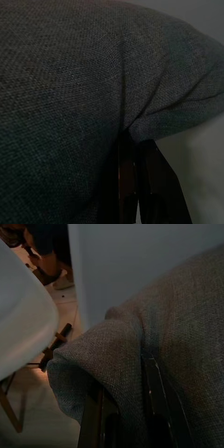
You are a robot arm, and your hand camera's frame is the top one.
Q: Measure the straight-line distance from pixel x=197, y=89 to the pillow at x=60, y=93. Report lengths in millimetres.
A: 85
Q: I need to know which of pixel x=85, y=205 and pixel x=197, y=89 is farther from the camera.
A: pixel x=197, y=89
Q: Pixel x=147, y=81 is how far from pixel x=210, y=113, in millimetres?
A: 63
